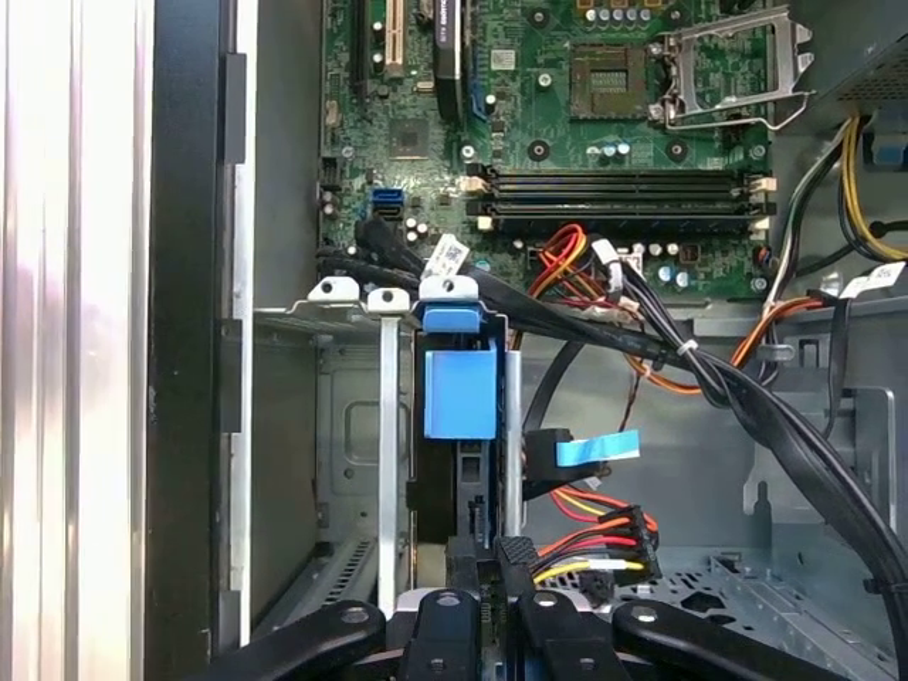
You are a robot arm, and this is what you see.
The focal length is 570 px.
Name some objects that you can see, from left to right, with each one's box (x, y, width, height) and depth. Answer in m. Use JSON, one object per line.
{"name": "black cable bundle", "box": [319, 217, 365, 149], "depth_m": 0.238}
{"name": "green motherboard", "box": [321, 0, 451, 299], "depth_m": 0.309}
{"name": "black memory slot", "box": [349, 0, 21, 101], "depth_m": 0.305}
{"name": "blue plastic latch", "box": [423, 305, 58, 28], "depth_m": 0.163}
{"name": "blue plastic latch", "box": [424, 350, 74, 90], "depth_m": 0.167}
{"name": "black memory slot", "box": [434, 0, 30, 125], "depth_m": 0.244}
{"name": "black memory slot", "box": [467, 165, 275, 18], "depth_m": 0.294}
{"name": "black memory slot", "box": [487, 206, 266, 32], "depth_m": 0.281}
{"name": "black memory slot", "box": [488, 203, 264, 18], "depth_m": 0.298}
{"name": "black memory slot", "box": [488, 176, 254, 16], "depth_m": 0.297}
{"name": "black memory slot", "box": [489, 184, 246, 17], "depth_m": 0.300}
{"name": "black cable bundle", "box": [524, 342, 61, 91], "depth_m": 0.280}
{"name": "blue plastic latch", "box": [556, 430, 84, 37], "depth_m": 0.161}
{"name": "black power connector", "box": [599, 505, 64, 81], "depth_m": 0.188}
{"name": "black cable bundle", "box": [624, 267, 284, 411], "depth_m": 0.199}
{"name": "metal cpu socket bracket", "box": [650, 6, 164, 125], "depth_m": 0.303}
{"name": "black cable bundle", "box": [779, 143, 64, 146], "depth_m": 0.298}
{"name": "black cable bundle", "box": [823, 298, 30, 140], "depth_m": 0.231}

